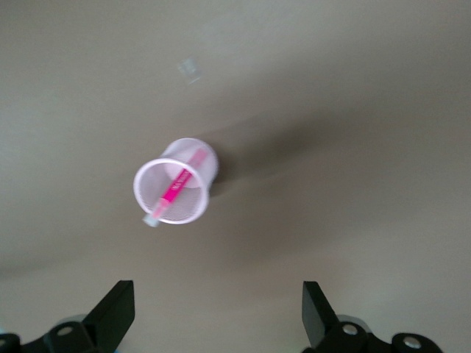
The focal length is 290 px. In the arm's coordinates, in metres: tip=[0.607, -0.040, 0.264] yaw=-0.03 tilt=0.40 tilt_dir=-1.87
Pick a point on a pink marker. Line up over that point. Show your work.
Pink marker: at (177, 182)
Going straight down, the gripper lands at: (251, 136)
Error right in the image ≈ -0.093 m
Error up in the image ≈ -0.044 m
Image right, in the arm's axes = (cos(yaw), sin(yaw)) = (cos(-0.03), sin(-0.03)) = (1.000, -0.030)
Image up, in the arm's axes = (-sin(yaw), cos(yaw)) = (0.030, 1.000)
Move = error right · image right + error up · image up = -0.093 · (1.000, -0.030) + (-0.044) · (0.030, 1.000) = (-0.094, -0.041) m
Goal = tip + move = (0.607, -0.040) + (-0.094, -0.041) = (0.513, -0.081) m
Distance to move = √((-0.094)² + (-0.041)²) = 0.103 m
Lined up before moving (within 0.02 m)? 0.103 ≥ 0.02, so no
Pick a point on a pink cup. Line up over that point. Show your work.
Pink cup: at (193, 216)
Going straight down, the gripper lands at: (251, 136)
Error right in the image ≈ -0.068 m
Error up in the image ≈ -0.076 m
Image right, in the arm's axes = (cos(yaw), sin(yaw)) = (cos(-0.03), sin(-0.03)) = (1.000, -0.030)
Image up, in the arm's axes = (-sin(yaw), cos(yaw)) = (0.030, 1.000)
Move = error right · image right + error up · image up = -0.068 · (1.000, -0.030) + (-0.076) · (0.030, 1.000) = (-0.070, -0.074) m
Goal = tip + move = (0.607, -0.040) + (-0.070, -0.074) = (0.537, -0.114) m
Distance to move = √((-0.070)² + (-0.074)²) = 0.102 m
Lined up before moving (within 0.02 m)? 0.102 ≥ 0.02, so no
